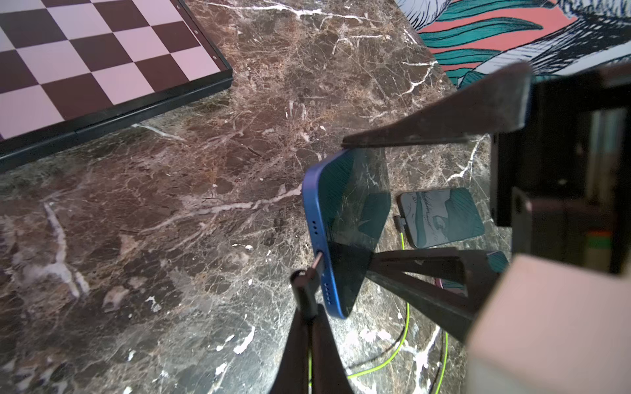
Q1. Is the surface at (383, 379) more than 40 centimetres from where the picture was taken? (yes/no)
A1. no

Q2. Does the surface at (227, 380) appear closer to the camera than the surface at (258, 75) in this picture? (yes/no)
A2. yes

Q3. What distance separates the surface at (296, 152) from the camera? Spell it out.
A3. twenty-six centimetres

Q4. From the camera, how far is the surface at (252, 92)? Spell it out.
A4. twenty-seven centimetres

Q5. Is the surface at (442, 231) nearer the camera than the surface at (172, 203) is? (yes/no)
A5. no

